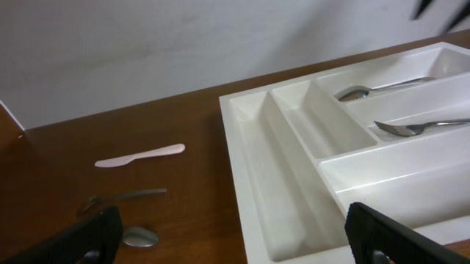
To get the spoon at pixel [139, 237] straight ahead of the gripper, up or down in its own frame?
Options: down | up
down
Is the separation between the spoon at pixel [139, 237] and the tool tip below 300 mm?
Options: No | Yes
Yes
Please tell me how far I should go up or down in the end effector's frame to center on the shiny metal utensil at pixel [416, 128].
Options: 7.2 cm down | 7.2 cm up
7.2 cm down
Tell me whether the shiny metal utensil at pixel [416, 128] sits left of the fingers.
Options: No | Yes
No
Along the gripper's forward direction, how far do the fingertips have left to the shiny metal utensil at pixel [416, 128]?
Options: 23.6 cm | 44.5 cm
23.6 cm
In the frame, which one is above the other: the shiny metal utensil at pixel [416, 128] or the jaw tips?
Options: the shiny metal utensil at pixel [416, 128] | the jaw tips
the shiny metal utensil at pixel [416, 128]
